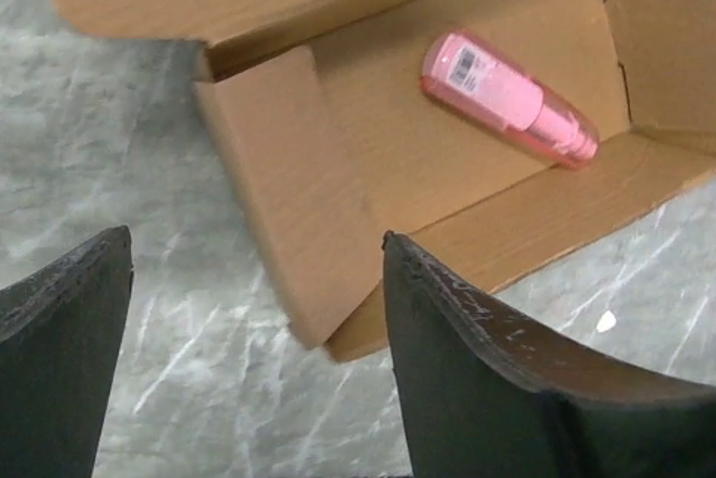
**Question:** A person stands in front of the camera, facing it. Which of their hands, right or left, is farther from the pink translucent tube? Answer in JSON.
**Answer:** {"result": "right"}

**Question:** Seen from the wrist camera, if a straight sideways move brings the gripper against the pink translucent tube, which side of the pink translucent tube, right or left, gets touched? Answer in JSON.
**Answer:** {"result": "left"}

